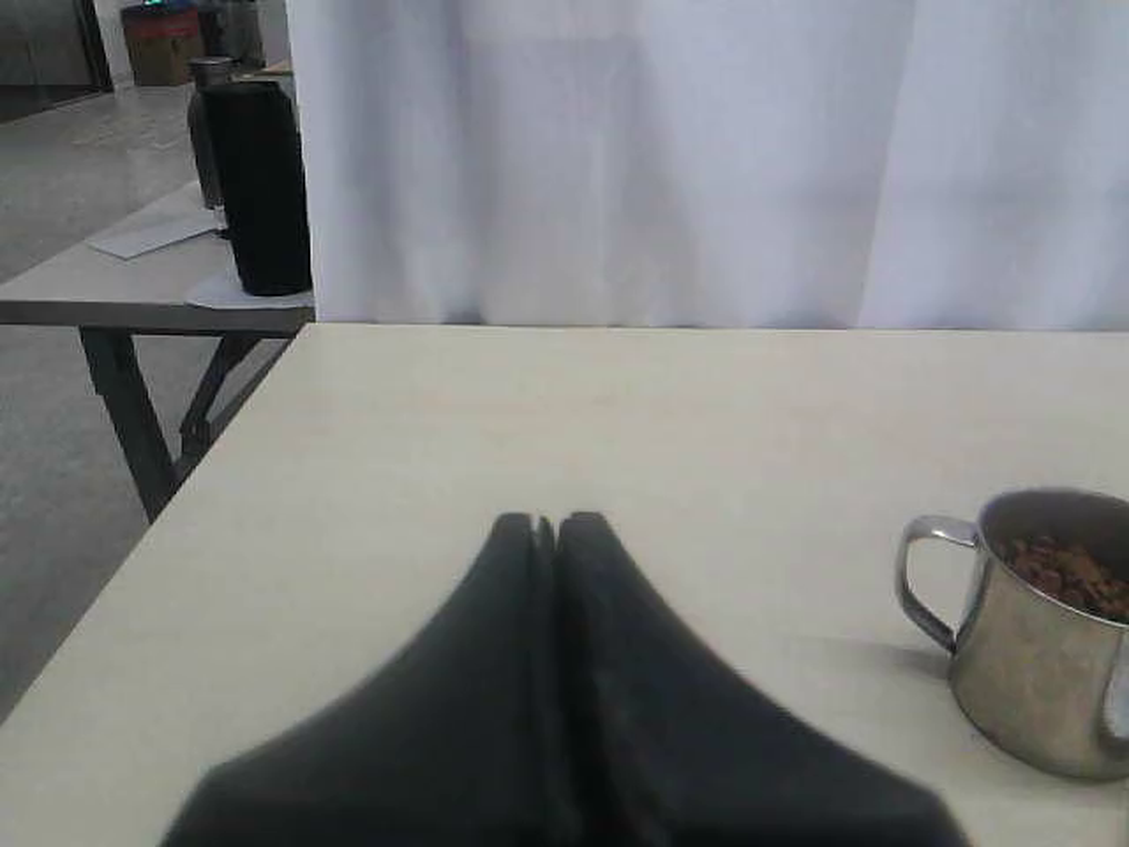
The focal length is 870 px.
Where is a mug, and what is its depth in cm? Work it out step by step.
Pixel: (1041, 666)
Edges: (1012, 493), (1012, 754)
Size in pixels = 754 - 493 = 261 px
True size ≈ 10.1 cm
Distance from the camera = focal length × true size / size in pixels = 870 × 10.1 / 261 = 33.7 cm
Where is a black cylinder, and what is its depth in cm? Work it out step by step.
Pixel: (253, 127)
Edges: (243, 81), (285, 294)
Size in pixels = √((285 - 243)² + (294 - 81)²) = 217 px
True size ≈ 16.6 cm
Distance from the camera = focal length × true size / size in pixels = 870 × 16.6 / 217 = 66.6 cm
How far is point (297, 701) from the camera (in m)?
0.360
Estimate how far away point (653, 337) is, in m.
0.665
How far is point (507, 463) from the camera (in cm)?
51.6
